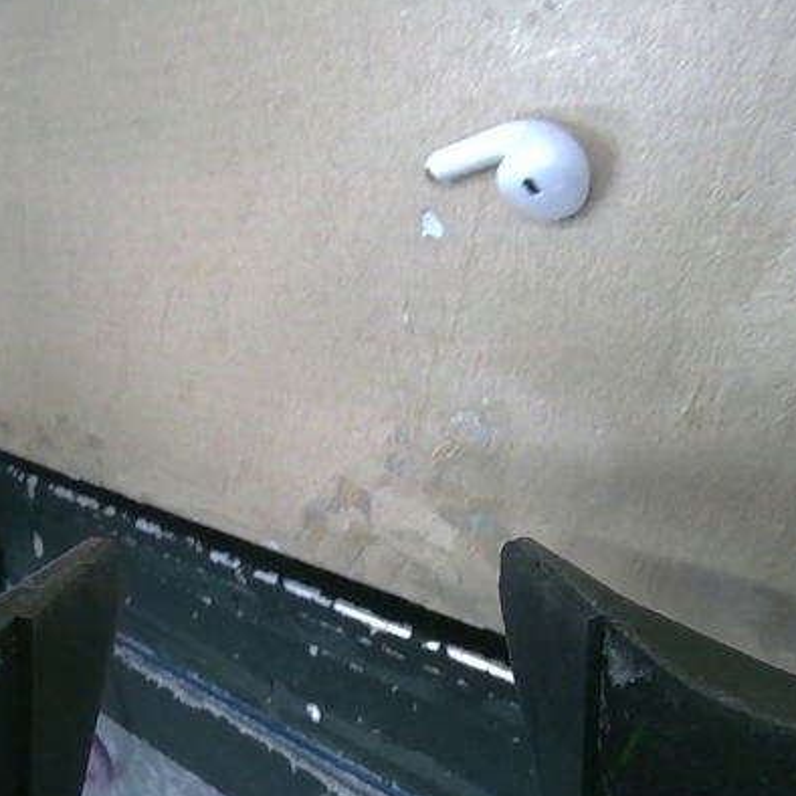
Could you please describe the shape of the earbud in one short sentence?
It has a rounded head with a straight, slim stem extending from it.
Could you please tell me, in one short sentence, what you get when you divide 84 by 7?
Dividing 84 by 7 gives 12.
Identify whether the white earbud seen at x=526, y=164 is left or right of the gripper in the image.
From what I can see, right.
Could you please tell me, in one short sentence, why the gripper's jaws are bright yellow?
The gripper's jaws are actually dark, close to black, rather than bright yellow.
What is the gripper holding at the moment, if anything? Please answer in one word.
Nothing
